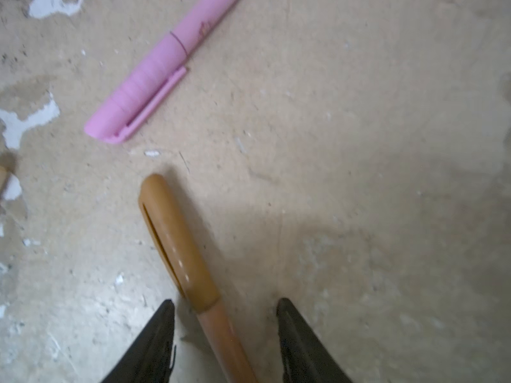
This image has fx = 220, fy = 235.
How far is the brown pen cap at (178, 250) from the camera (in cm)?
9.0
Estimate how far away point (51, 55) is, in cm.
11.6
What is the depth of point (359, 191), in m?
0.10
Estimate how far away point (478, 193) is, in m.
0.10
